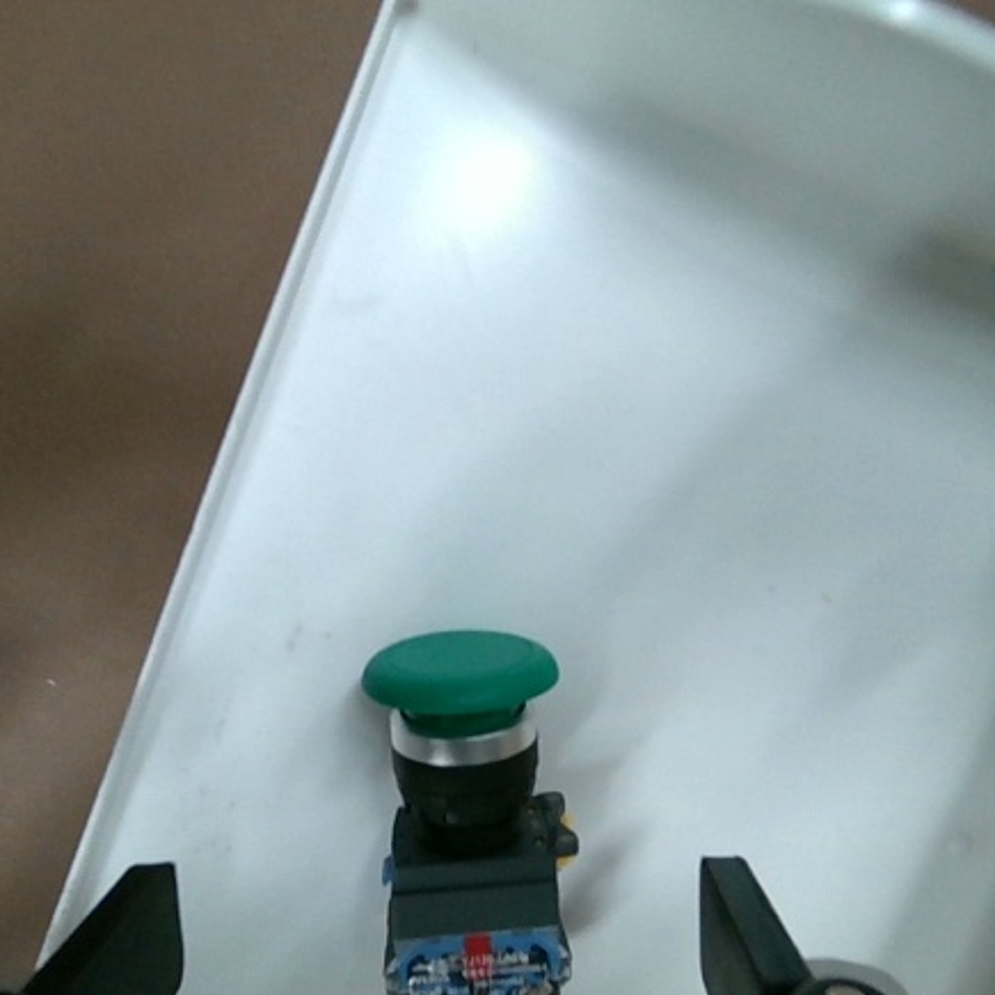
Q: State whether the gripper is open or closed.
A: The gripper is open.
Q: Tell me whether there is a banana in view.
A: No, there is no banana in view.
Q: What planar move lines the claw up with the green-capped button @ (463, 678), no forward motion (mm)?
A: right by 4 millimetres, up by 29 millimetres
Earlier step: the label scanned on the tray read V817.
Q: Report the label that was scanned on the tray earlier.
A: The label scanned on the tray was V817.
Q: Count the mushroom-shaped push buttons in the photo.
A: There is one mushroom-shaped push button.
